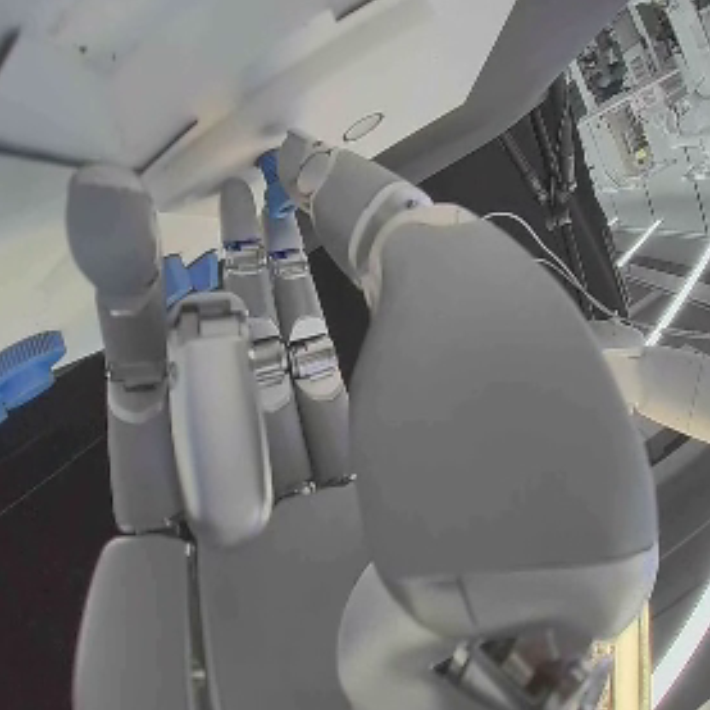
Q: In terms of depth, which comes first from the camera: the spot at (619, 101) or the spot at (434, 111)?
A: The spot at (434, 111).
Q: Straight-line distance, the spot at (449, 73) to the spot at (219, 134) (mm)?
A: About 125 mm.
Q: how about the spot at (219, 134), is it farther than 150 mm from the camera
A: No.
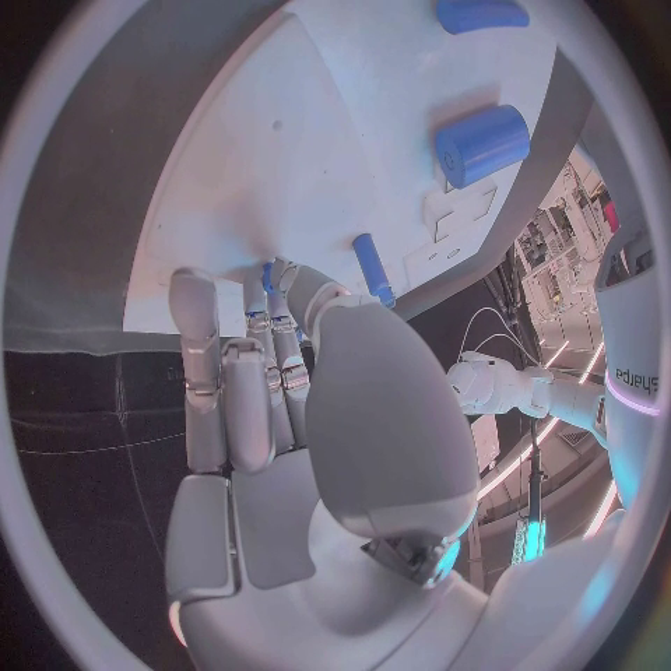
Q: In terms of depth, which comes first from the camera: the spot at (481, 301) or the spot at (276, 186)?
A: The spot at (276, 186).
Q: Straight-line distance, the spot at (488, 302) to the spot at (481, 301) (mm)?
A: About 34 mm.
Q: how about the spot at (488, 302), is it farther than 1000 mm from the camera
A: No.
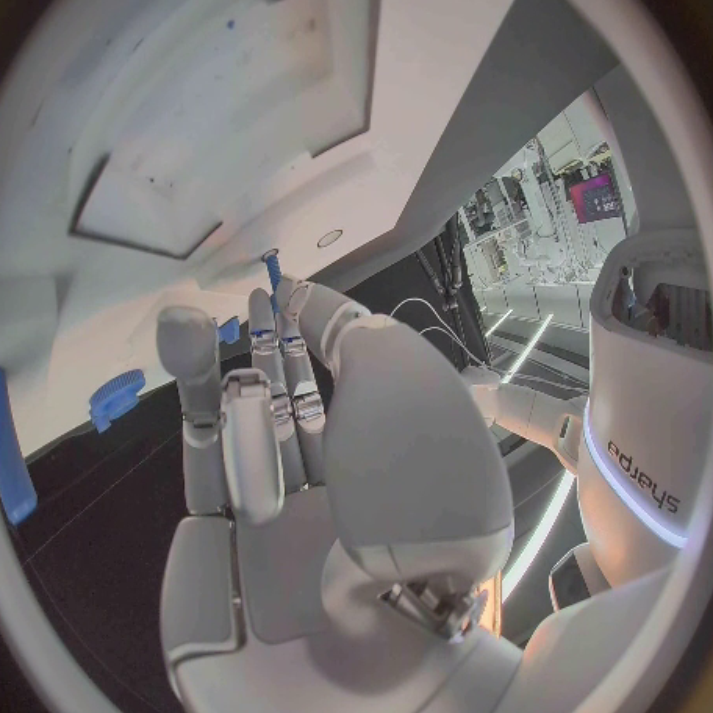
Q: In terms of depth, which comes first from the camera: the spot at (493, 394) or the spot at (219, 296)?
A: The spot at (219, 296).
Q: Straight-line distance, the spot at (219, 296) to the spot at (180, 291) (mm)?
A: About 35 mm.
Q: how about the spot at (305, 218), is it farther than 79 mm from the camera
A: Yes.
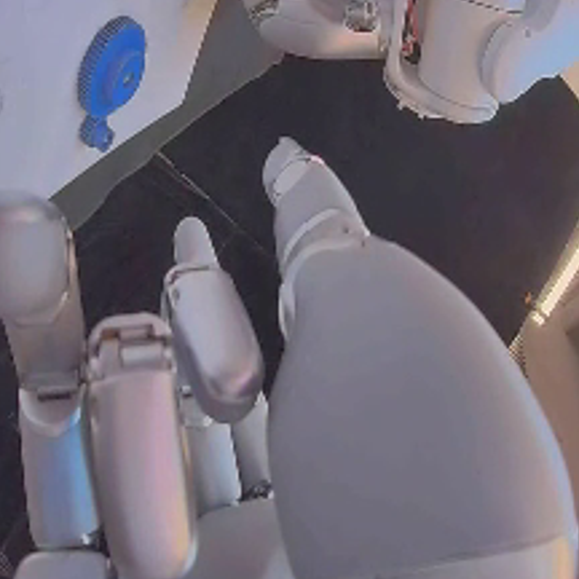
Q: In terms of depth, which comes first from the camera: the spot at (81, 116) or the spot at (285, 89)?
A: The spot at (81, 116).
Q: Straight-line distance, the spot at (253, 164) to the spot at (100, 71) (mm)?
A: About 782 mm.
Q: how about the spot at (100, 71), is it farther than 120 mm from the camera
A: Yes.
